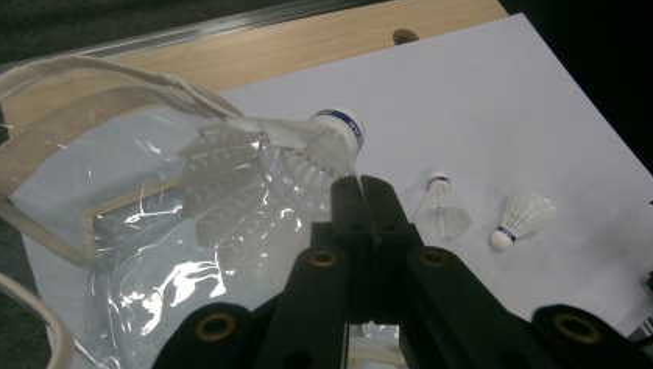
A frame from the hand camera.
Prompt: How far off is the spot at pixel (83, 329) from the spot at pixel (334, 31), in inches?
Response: 19.3 in

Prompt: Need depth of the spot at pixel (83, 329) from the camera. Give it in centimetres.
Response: 30.0 cm

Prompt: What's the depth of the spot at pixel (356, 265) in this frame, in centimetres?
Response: 8.1 cm

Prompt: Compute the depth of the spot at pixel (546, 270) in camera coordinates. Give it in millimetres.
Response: 437 mm

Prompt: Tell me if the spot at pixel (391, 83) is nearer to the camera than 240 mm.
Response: No

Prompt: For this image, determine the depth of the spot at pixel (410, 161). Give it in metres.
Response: 0.448 m

